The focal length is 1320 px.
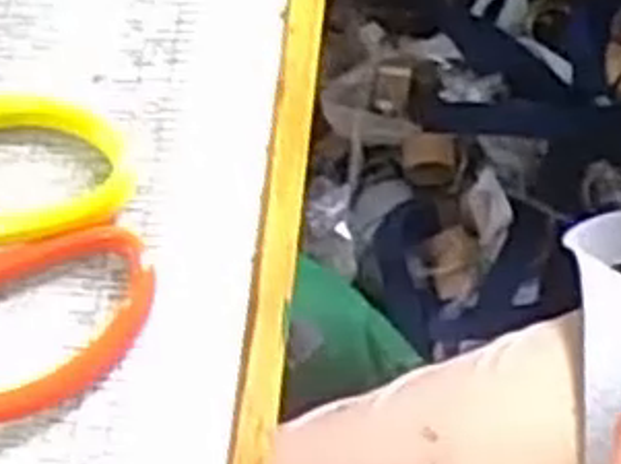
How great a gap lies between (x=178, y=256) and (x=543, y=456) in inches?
7.09

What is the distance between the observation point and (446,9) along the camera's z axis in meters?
1.057

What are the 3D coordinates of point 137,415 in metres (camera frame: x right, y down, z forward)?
(-0.045, 0.048, 0.351)

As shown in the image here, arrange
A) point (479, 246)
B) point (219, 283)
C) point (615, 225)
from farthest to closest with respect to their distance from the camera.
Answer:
point (479, 246) → point (615, 225) → point (219, 283)

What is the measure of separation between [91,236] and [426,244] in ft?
2.184

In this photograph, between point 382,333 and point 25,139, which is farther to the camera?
point 382,333

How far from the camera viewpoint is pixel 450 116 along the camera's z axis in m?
1.013

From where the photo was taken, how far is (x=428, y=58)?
1035mm

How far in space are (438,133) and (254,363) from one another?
66.8 centimetres

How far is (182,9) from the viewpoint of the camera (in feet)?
1.279

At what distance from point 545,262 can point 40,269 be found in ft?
2.236

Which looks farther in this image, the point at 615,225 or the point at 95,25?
the point at 615,225

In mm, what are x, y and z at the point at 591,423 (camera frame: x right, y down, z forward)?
(100, 69, 476)

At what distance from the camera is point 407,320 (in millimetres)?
1016

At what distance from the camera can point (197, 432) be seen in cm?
35.0

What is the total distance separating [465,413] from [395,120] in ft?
1.807

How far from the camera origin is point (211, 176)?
1.217 feet

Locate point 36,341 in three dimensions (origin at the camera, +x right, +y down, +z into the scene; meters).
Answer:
(-0.073, 0.029, 0.357)

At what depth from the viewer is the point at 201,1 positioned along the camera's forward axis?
0.391m

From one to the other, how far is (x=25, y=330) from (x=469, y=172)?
2.255 ft

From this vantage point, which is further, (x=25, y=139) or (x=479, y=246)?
(x=479, y=246)

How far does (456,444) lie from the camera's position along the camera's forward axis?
48.8 centimetres

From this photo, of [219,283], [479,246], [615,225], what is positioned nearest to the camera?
[219,283]
